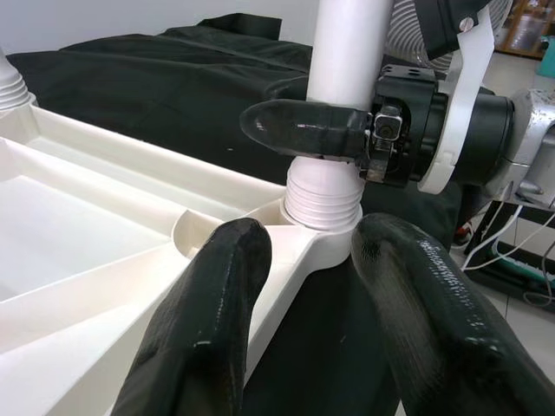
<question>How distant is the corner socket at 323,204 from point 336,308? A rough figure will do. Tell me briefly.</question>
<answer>Best guess: 64 mm.</answer>
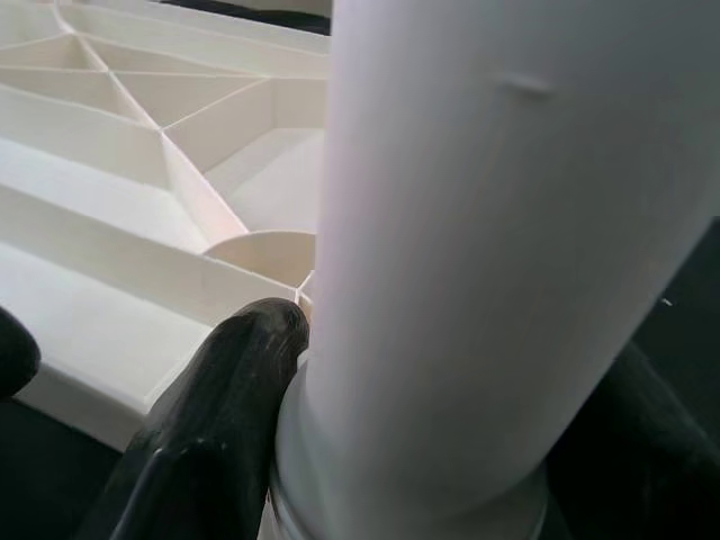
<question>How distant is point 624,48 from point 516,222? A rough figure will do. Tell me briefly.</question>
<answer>Best guess: 17 mm.</answer>
